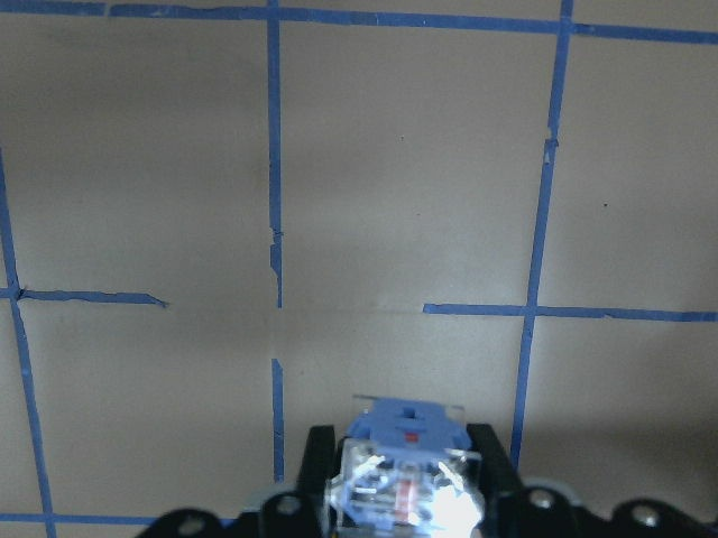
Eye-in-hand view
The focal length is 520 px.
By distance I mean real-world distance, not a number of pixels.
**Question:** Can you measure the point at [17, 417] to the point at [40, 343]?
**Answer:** As the crow flies, the point at [17, 417] to the point at [40, 343] is 8.5 cm.

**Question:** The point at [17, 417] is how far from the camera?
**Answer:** The camera sees the point at [17, 417] at a depth of 50.4 cm.

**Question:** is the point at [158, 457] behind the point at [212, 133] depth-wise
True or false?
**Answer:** True

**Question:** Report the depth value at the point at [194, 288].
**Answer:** Looking through the camera, the point at [194, 288] is about 47.6 cm away.

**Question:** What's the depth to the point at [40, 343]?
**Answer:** The distance between the camera and the point at [40, 343] comes out to 48.5 cm.

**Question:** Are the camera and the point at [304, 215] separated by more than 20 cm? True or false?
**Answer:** True

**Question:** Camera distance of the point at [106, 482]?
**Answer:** The photo places the point at [106, 482] at a depth of 52.5 cm.

